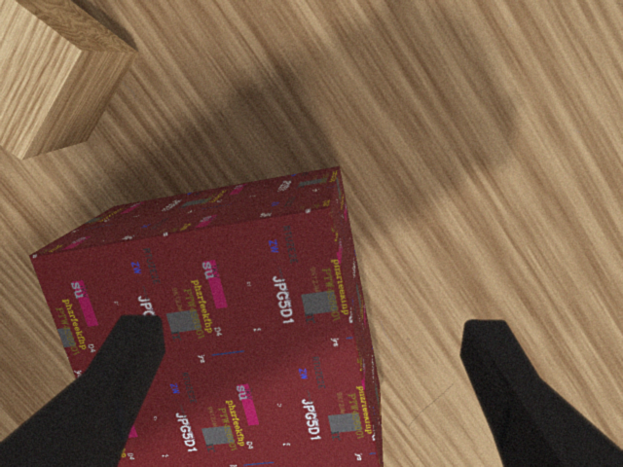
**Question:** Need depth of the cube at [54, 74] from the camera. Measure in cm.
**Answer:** About 21.6 centimeters.

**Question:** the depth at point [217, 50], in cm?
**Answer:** About 26.1 centimeters.

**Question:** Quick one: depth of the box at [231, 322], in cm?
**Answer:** About 21.7 centimeters.

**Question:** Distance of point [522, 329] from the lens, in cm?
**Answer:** About 29.2 centimeters.

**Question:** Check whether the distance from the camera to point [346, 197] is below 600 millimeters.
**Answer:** Yes.

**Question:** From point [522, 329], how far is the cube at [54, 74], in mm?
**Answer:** About 265 millimeters.

